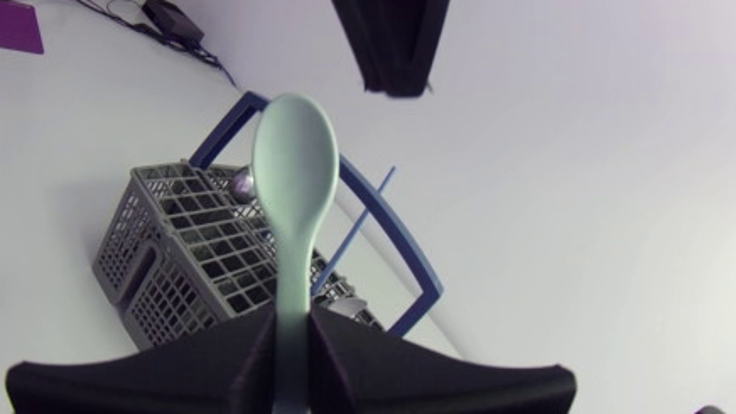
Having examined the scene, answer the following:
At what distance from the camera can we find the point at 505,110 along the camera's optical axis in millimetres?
709

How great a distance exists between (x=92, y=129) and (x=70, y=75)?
0.153 meters

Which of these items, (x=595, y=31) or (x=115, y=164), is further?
(x=595, y=31)

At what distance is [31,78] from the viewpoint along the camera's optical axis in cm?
37.2

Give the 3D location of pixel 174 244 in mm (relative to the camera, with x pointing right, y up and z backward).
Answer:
(-126, -25, -230)

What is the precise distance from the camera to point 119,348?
0.250 m

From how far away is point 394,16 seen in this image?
9.8 cm

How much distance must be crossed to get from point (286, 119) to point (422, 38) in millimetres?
47

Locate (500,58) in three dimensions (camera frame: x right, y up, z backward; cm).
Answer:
(27.9, 29.6, -70.8)

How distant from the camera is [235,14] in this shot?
3.202ft

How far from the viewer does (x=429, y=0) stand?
9.3 cm

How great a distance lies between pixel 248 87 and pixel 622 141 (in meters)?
0.894

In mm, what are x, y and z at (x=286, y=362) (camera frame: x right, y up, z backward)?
(-19, -39, -88)

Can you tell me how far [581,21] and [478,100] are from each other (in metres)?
0.295

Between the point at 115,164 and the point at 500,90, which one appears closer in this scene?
the point at 115,164

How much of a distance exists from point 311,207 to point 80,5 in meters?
1.014

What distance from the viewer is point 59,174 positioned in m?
0.318

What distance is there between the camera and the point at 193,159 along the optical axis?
30.1cm

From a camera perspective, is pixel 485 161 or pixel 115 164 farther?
pixel 485 161

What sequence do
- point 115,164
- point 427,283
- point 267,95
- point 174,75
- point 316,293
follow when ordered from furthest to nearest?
1. point 267,95
2. point 174,75
3. point 115,164
4. point 316,293
5. point 427,283

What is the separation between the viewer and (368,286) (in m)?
0.661

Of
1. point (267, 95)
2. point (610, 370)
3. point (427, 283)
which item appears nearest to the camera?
point (427, 283)

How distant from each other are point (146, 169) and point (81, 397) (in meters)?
0.266
